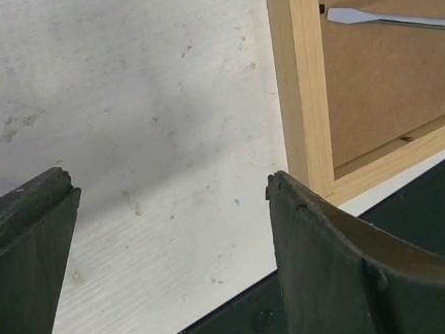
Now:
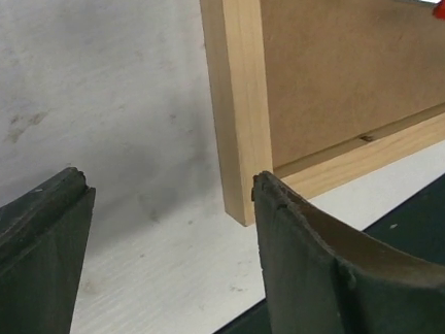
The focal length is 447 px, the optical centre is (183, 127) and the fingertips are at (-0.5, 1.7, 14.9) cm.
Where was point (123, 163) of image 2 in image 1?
[108, 161]
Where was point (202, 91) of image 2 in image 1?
[183, 96]
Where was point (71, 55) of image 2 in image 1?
[61, 63]
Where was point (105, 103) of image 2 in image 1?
[92, 107]
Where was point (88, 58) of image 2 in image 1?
[76, 66]
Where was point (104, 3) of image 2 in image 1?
[90, 17]
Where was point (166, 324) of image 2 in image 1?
[150, 312]
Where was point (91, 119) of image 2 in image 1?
[79, 121]
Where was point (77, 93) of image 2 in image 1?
[66, 97]
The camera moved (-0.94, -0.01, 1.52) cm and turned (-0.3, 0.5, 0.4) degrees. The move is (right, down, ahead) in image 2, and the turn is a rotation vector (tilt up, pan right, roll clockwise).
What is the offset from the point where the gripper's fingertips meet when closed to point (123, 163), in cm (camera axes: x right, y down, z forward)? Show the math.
Match in image 1: (108, 161)
Lens distortion: small
Corrected for the turn = (108, 161) rotated by (0.3, -0.5, -0.4) degrees = (104, 159)
Parallax in x = 104 − 123 = -19 px
Pixels from centre = 104 − 183 = -79 px
Depth = (focal length × move right − pixels from centre × move ahead) / parallax = (447 × (-0.94) − (-79) × 1.52) / (-19) = (-420.18 − (-120.08)) / (-19) = -300.1 / (-19) = 15.8 cm
Right of the camera = (x − centre x) × depth / focal length = (123 − 183) × 15.8 / 447 = -2.1 cm
Down from the camera = (y − centre y) × depth / focal length = (163 − 127) × 15.8 / 447 = 1.3 cm
From the fingertips = (right, down, depth) − fingertips = (-2.1, 1.3, 15.8) − (-0.5, 1.7, 14.9) = (-1.6, -0.4, 0.9) cm
Between the fingers? maybe
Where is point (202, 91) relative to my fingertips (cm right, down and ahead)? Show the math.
Match in image 1: (183, 96)
Lens distortion: small
Corrected for the turn = (183, 96) rotated by (0.3, -0.5, -0.4) degrees = (179, 94)
Parallax in x = 179 − 202 = -23 px
Pixels from centre = 179 − 183 = -4 px
Depth = (focal length × move right − pixels from centre × move ahead) / parallax = (447 × (-0.94) − (-4) × 1.52) / (-23) = (-420.18 − (-6.08)) / (-23) = -414.1 / (-23) = 18.0 cm
Right of the camera = (x − centre x) × depth / focal length = (202 − 183) × 18.0 / 447 = 0.8 cm
Down from the camera = (y − centre y) × depth / focal length = (91 − 127) × 18.0 / 447 = -1.4 cm
From the fingertips = (right, down, depth) − fingertips = (0.8, -1.4, 18.0) − (-0.5, 1.7, 14.9) = (1.3, -3.1, 3.1) cm
Between the fingers? no
